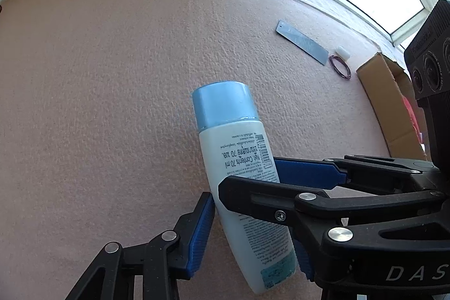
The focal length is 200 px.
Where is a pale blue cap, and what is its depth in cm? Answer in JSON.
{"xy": [222, 102], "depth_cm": 11.8}
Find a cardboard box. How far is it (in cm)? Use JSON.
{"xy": [385, 82], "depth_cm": 27.0}
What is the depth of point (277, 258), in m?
0.108
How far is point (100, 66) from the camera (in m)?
0.132
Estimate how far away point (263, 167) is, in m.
0.117
